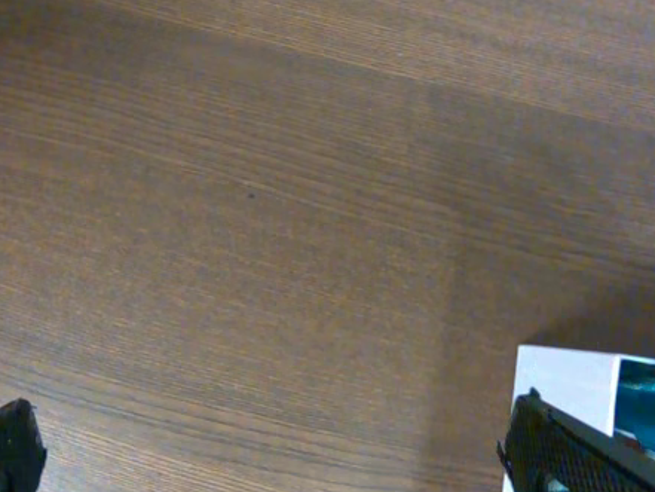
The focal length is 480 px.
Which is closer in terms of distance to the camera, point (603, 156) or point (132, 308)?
point (132, 308)

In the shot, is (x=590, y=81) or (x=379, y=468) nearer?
(x=379, y=468)

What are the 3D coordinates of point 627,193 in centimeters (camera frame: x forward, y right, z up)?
(33.6, 19.5, 3.4)

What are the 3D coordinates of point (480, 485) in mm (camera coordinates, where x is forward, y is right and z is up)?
(299, 92, -145)

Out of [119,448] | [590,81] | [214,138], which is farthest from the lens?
[590,81]

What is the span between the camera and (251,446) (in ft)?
0.964

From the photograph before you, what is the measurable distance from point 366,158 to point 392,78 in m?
0.061

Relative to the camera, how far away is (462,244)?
32.3 cm

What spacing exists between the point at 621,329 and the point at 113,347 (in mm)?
323

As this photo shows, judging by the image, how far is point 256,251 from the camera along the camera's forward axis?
314 mm

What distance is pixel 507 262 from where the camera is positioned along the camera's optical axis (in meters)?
0.323

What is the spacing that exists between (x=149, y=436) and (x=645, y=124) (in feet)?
1.263

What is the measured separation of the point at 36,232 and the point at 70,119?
83 mm

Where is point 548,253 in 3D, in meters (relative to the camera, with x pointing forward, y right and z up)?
(0.326, 0.142, -0.005)

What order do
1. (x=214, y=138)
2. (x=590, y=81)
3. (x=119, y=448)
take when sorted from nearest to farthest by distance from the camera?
(x=119, y=448), (x=214, y=138), (x=590, y=81)

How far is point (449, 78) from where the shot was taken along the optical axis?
343mm

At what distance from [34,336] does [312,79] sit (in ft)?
0.834

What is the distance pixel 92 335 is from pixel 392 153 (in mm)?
231

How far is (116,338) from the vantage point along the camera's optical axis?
0.299 metres

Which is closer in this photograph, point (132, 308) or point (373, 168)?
point (132, 308)

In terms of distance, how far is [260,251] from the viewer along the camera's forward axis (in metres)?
0.314

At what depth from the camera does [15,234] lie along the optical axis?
1.003 ft

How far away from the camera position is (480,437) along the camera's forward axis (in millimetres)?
304
